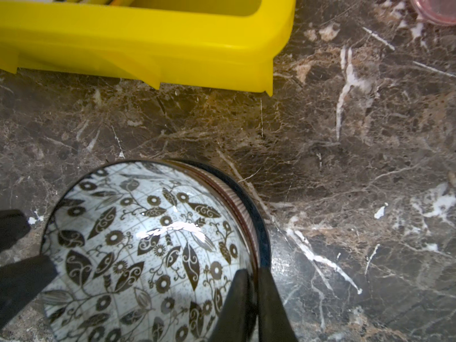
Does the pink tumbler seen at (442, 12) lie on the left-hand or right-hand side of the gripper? That's right.
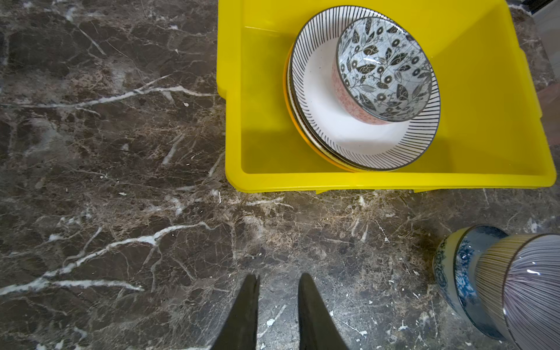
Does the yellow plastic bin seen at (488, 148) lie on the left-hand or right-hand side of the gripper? That's right.
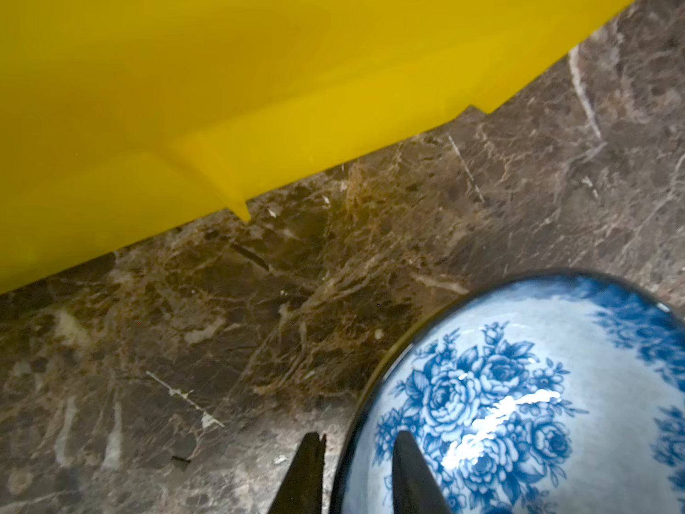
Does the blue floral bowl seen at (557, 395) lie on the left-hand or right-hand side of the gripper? That's right.
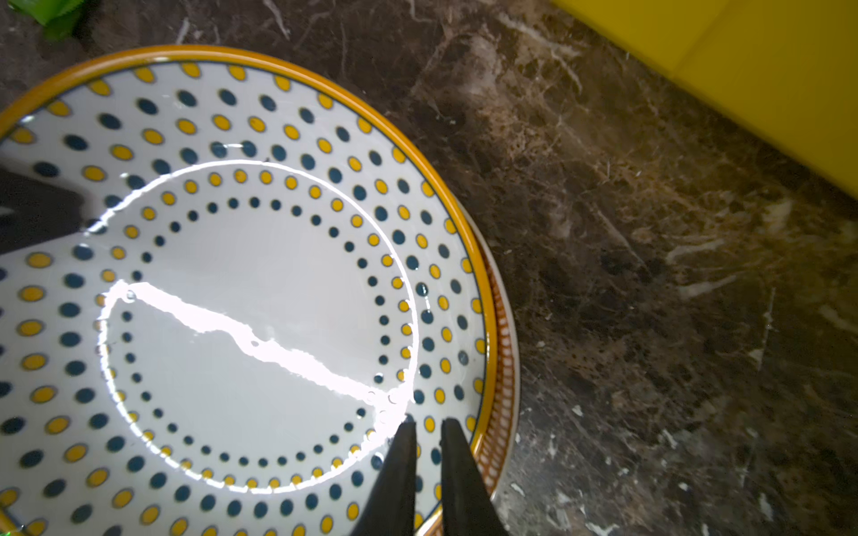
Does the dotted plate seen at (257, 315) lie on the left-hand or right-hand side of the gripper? That's left.
